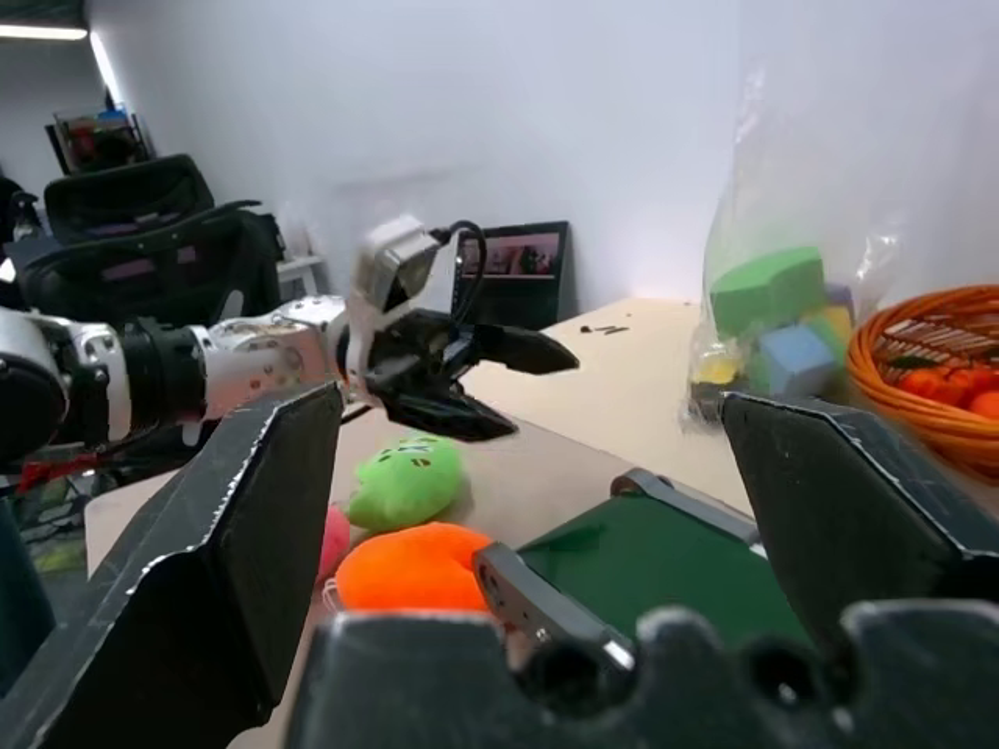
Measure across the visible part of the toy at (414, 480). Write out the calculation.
Actual size: about 10.0 cm
Endpoints: (347, 517), (459, 456)
Size in pixels = sqrt((459 - 347)^2 + (517 - 456)^2) = 128 px
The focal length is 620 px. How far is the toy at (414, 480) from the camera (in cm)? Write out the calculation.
Distance from the camera = focal length * actual size / size in pixels = 620 * 10.0 / 128 = 48.4 cm
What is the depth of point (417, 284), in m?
0.35
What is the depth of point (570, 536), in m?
0.34
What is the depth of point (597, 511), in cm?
35.6
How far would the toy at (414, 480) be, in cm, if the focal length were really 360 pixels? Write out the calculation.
Distance from the camera = focal length * actual size / size in pixels = 360 * 10.0 / 128 = 28.1 cm
